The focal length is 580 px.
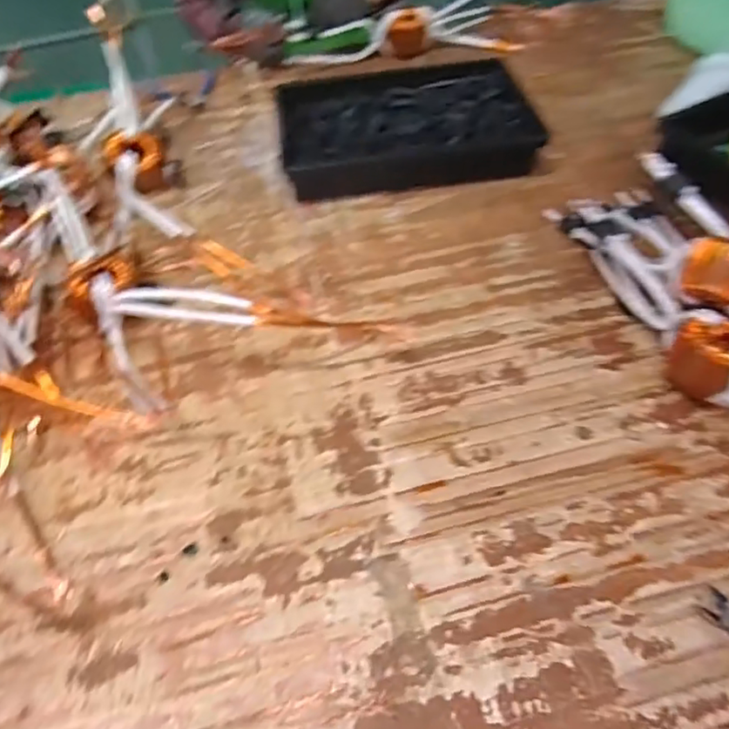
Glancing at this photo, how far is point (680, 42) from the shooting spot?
113.0 centimetres

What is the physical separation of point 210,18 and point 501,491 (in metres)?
1.177

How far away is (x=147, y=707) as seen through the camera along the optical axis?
0.434 metres

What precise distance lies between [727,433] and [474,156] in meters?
0.496

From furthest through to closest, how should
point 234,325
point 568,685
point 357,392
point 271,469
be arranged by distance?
point 234,325, point 357,392, point 271,469, point 568,685

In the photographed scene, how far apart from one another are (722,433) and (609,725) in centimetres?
30.3

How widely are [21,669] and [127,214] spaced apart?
0.585m

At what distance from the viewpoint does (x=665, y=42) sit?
3.777ft

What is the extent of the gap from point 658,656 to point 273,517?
0.332 m

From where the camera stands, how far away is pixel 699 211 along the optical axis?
68.3cm

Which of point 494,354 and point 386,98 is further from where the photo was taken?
point 386,98

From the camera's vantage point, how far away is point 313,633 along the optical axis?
0.465 m

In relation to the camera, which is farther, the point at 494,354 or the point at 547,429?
the point at 494,354

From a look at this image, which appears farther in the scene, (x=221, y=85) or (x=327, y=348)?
(x=221, y=85)

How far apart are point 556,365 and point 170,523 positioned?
42.7cm

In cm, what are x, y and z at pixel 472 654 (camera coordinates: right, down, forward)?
(8.3, 22.7, 45.1)

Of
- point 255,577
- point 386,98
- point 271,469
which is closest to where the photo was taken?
point 255,577

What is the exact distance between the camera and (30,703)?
43.8 cm

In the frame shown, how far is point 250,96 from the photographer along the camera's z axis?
3.498 ft

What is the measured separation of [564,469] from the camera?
1.817 feet

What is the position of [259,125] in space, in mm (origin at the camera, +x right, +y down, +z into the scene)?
(-181, -407, 1002)

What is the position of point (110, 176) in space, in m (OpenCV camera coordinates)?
(-0.370, -0.271, 0.839)

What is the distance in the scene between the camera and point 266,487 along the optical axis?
1.811 feet
